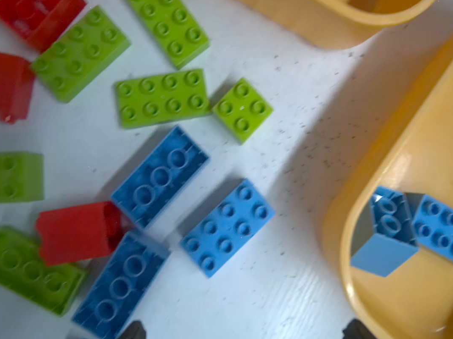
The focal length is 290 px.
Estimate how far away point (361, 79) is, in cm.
22.9
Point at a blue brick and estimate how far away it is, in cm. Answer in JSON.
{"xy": [216, 238], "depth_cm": 19.6}
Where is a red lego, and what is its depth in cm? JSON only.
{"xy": [41, 2], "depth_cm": 19.3}
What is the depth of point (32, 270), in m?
0.194
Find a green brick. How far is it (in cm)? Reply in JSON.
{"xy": [89, 46], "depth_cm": 20.0}
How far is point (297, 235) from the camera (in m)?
0.221
